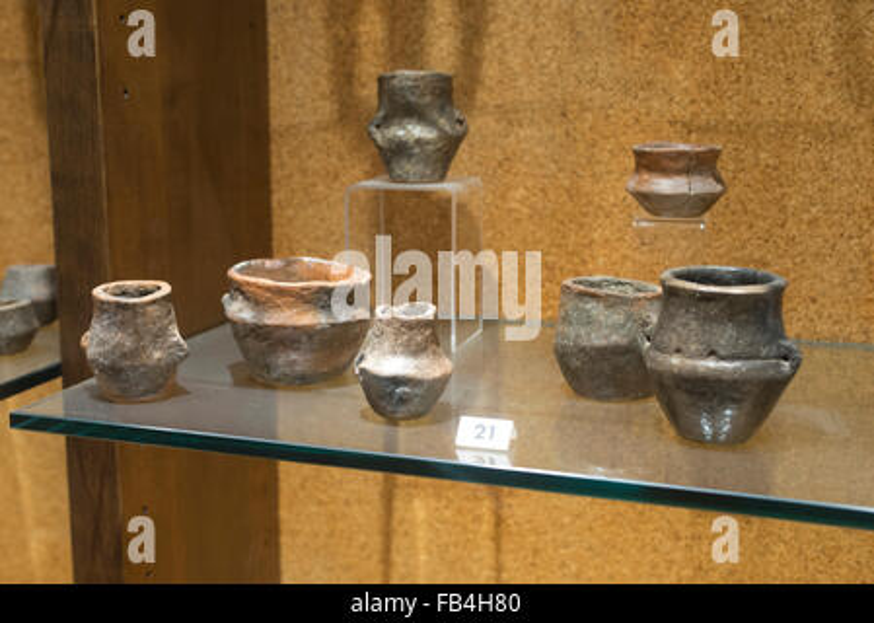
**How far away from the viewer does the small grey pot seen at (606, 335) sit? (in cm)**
roughly 99.2 cm

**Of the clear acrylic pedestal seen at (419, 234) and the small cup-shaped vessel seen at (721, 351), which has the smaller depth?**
the small cup-shaped vessel

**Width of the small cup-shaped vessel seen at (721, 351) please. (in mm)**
roughly 104 mm

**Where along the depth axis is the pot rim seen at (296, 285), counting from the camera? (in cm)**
roughly 101.9 cm

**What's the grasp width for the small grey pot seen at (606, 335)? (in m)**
roughly 0.080 m

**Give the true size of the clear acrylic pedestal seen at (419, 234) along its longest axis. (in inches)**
roughly 5.9 in

